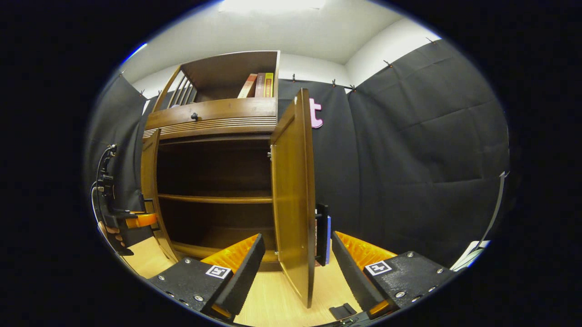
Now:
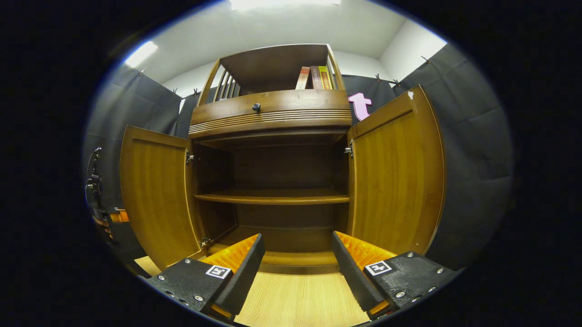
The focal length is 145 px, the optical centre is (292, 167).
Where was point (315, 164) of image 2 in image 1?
[255, 167]
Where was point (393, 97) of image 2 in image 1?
[345, 102]
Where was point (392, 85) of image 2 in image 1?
[347, 91]
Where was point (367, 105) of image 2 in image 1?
[316, 110]
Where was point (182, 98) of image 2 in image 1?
[147, 99]
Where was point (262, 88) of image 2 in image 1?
[214, 93]
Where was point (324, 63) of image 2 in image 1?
[273, 70]
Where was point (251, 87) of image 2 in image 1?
[206, 92]
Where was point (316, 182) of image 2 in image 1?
[256, 185]
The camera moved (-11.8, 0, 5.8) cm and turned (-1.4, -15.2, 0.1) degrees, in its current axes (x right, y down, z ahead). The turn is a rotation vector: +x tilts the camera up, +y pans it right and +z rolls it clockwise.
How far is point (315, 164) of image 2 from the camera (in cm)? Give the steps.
Same point in image 1: (255, 167)
Lens distortion: small
With the camera's turn undone = (255, 167) rotated by (1.4, 15.2, -0.1) degrees = (294, 164)
Shift in x = 294 − 315 = -21 px
Pixels from centre = 294 − 292 = 2 px
Depth = (focal length × move right − pixels from centre × move ahead) ÷ shift = (145 × (-11.8) − 2 × 5.8) ÷ (-21) = (-1711 − 11.6) ÷ (-21) = -1722.6 ÷ (-21) = 82.0 cm
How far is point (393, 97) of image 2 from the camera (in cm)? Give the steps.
Same point in image 1: (345, 102)
Lens distortion: too large to triangulate
Estimated depth ≈ 95.4 cm
